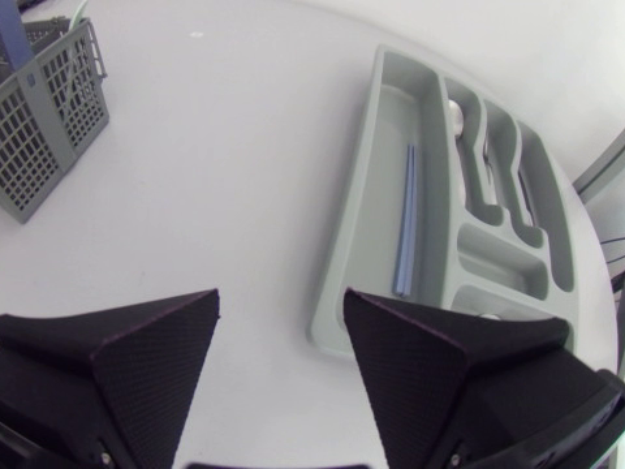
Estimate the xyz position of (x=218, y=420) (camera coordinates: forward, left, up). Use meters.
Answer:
(0.151, 0.055, -0.116)

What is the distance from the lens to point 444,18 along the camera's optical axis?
449 mm

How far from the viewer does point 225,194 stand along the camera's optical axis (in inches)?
8.93

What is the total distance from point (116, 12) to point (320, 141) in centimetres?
53.5

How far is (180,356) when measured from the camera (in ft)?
0.249

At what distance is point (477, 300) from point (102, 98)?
373 millimetres

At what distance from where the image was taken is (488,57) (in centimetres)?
48.3

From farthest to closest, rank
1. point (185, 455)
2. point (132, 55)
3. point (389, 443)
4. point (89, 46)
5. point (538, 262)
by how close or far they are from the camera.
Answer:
point (132, 55) > point (538, 262) > point (89, 46) > point (185, 455) > point (389, 443)

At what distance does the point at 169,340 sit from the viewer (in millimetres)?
69

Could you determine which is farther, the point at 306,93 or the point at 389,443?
the point at 306,93

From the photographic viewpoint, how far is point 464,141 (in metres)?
0.329

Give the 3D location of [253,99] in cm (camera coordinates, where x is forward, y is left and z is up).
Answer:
(29.0, 6.2, 14.5)

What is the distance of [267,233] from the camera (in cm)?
21.9

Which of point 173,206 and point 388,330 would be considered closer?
point 388,330

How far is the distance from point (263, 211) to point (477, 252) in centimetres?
18.7

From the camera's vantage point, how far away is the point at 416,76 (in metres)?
0.331

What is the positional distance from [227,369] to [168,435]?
0.350ft
